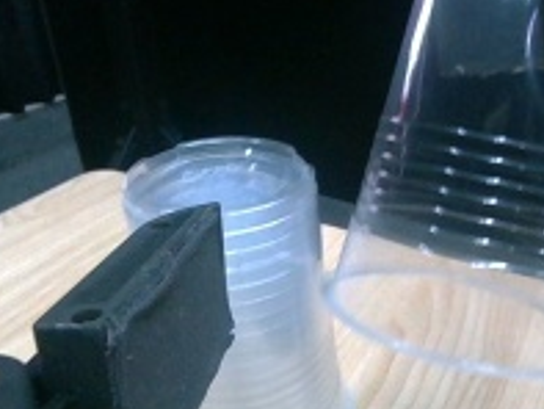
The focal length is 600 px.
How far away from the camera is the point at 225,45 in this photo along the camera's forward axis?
4.655 ft

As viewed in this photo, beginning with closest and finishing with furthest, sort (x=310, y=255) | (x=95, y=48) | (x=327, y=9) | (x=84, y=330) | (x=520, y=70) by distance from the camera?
(x=84, y=330) → (x=520, y=70) → (x=310, y=255) → (x=327, y=9) → (x=95, y=48)

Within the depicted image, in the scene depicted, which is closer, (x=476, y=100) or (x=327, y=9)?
(x=476, y=100)

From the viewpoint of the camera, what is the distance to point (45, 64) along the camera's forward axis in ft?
8.06

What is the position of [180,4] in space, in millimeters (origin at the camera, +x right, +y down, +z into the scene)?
(-196, -453, 1436)

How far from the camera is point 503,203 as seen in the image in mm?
111

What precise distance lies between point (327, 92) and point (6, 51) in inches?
57.82

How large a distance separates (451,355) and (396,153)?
0.142 feet

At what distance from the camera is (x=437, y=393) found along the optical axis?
0.33 m

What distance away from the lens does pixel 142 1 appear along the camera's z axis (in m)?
1.43

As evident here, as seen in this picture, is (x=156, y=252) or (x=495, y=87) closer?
(x=156, y=252)

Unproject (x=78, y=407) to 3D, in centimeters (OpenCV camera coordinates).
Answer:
(-2.1, 2.3, 7.1)

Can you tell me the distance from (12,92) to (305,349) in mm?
2449

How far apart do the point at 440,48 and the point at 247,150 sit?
7.2cm

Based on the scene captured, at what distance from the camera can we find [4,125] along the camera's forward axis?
2.44 metres

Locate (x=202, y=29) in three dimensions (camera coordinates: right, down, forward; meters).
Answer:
(-0.148, -0.399, 1.434)

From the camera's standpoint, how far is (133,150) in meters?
1.56

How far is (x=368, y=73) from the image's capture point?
1.23 m

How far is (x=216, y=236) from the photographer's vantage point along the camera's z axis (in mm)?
98

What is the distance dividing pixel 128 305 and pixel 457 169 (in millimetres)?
70

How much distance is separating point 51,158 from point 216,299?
85.56 inches

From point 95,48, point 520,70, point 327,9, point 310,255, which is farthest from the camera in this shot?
point 95,48

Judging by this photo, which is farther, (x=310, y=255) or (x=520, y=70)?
(x=310, y=255)
